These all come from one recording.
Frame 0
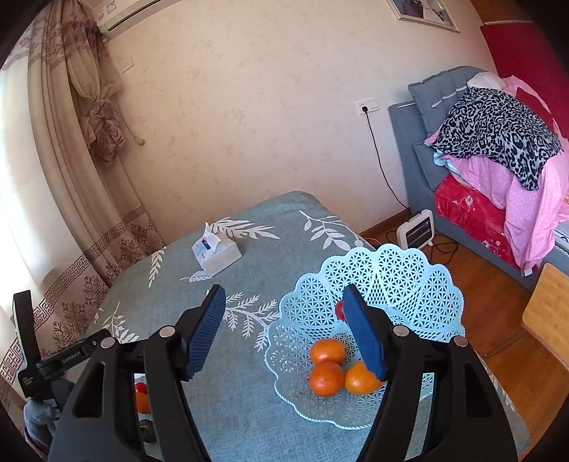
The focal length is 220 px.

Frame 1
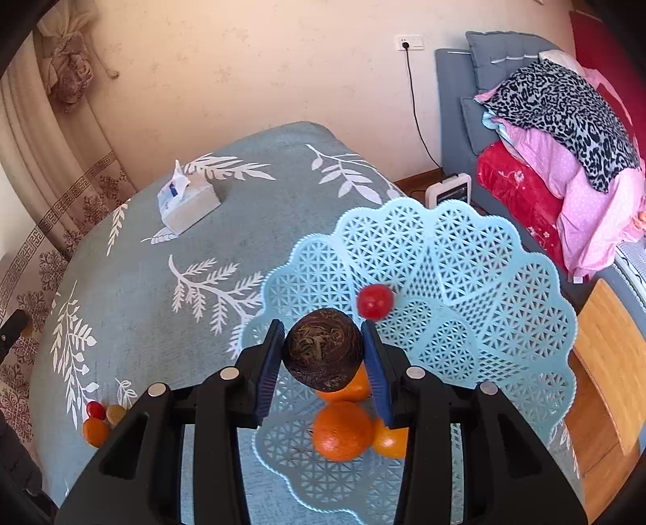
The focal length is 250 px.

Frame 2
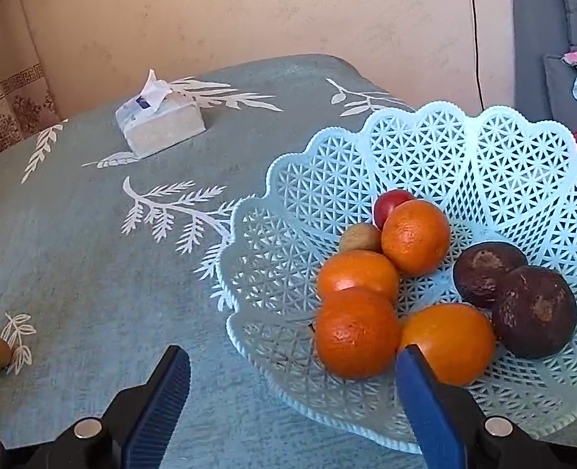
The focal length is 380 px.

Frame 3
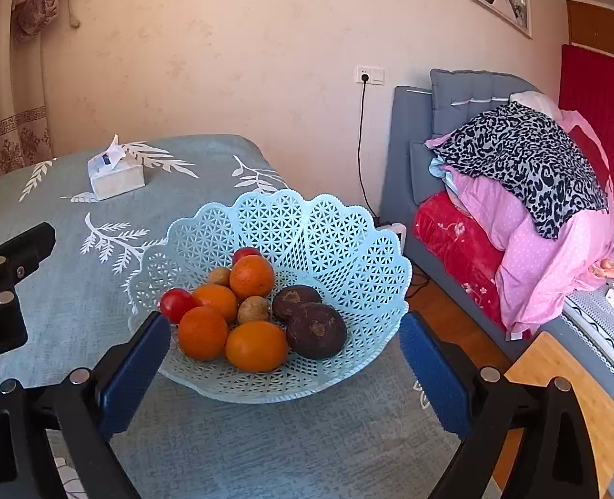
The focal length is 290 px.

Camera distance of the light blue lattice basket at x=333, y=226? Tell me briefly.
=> Approximately 287 mm.
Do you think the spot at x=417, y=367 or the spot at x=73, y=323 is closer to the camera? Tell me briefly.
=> The nearer one is the spot at x=417, y=367.
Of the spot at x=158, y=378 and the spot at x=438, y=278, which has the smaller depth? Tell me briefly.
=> The spot at x=158, y=378 is closer.
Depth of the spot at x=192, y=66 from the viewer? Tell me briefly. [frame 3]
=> 982 mm from the camera.
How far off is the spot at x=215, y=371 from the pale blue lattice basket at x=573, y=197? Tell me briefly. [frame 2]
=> The distance is about 223 mm.
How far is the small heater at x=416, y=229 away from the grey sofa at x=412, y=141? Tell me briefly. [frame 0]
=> 603 mm or so.
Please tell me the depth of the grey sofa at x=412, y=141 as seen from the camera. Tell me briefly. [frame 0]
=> 1201 mm.
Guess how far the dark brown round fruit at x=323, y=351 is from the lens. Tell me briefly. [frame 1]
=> Looks like 101 mm.
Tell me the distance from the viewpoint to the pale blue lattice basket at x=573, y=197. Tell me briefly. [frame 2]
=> Somewhere near 175 mm.
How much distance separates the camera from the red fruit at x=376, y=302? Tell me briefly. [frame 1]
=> Close to 177 mm.
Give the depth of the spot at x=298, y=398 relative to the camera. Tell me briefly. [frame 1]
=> Looks like 156 mm.
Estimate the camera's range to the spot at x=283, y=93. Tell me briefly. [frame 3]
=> Somewhere near 1201 mm.
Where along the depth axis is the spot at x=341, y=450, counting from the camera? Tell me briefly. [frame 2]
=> Looks like 140 mm.
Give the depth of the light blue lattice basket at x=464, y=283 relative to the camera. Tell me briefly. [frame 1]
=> Its depth is about 171 mm.
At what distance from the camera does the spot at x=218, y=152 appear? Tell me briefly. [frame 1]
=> It's about 486 mm away.
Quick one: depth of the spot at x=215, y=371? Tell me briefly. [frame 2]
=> Around 188 mm.
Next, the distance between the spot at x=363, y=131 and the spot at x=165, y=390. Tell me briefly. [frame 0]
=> Just about 1518 mm.
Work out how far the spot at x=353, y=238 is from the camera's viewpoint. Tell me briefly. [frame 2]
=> It's 208 mm away.
